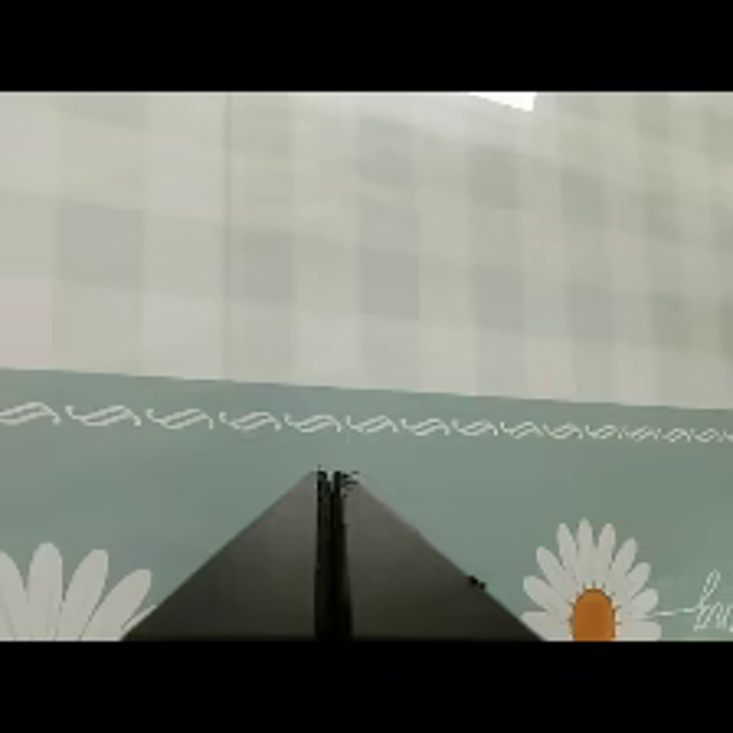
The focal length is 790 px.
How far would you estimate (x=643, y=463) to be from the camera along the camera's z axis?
51.2cm

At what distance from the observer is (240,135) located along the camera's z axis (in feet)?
1.302

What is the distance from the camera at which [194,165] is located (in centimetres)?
38.2

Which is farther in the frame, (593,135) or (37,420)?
(593,135)

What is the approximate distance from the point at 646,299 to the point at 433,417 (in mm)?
204

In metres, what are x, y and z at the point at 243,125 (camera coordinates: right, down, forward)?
(-0.050, -0.129, 0.398)

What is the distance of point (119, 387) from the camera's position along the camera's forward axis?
0.348m

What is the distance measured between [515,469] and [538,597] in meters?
0.074

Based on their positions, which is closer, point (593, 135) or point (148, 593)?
point (148, 593)

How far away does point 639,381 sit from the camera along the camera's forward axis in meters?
0.522

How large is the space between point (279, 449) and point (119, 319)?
0.098m

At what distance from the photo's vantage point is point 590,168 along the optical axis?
52.7 centimetres

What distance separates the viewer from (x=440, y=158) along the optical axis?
0.461 meters

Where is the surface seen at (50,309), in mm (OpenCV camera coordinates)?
(-125, -30, 338)

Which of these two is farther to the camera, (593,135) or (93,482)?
(593,135)

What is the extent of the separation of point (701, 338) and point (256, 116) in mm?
356

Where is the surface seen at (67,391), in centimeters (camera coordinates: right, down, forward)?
(-11.7, 0.5, 33.6)

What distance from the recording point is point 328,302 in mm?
409

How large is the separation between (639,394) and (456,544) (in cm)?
18.3

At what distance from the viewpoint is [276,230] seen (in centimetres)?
40.0

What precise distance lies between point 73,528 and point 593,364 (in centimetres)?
33.2
